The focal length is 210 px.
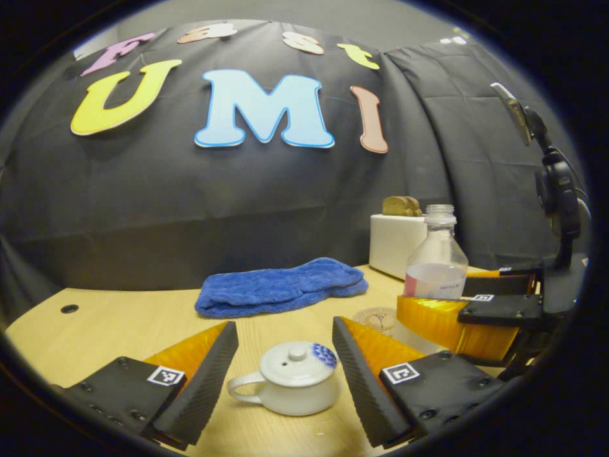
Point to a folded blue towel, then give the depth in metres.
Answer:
(283, 287), 0.395 metres

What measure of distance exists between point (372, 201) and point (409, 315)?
54.8cm

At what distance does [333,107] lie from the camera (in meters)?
0.58

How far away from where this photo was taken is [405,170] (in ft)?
2.37

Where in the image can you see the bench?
(126, 324)

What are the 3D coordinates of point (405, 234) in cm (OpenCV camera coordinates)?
(23.8, 1.4, 44.4)

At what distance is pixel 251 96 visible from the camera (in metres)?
0.46

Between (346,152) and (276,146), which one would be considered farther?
(346,152)

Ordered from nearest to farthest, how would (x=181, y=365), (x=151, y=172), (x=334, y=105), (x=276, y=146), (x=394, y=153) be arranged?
(x=181, y=365), (x=151, y=172), (x=276, y=146), (x=334, y=105), (x=394, y=153)

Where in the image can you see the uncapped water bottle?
(436, 266)

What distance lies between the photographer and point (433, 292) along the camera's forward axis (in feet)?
0.47

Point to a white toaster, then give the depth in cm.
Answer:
(393, 242), 48.6 cm

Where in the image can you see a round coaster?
[376, 317]

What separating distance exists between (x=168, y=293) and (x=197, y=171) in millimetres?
343

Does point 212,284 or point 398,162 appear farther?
point 398,162

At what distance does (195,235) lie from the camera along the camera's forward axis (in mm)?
433

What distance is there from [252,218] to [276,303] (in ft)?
0.79

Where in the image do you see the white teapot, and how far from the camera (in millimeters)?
(289, 387), 107 millimeters

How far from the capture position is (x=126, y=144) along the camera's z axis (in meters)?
0.33

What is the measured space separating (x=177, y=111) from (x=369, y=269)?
73.8 centimetres

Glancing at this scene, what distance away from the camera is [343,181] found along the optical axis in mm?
593

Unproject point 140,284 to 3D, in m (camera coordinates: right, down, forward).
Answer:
(-0.408, 0.159, 0.381)

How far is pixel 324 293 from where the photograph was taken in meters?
0.40
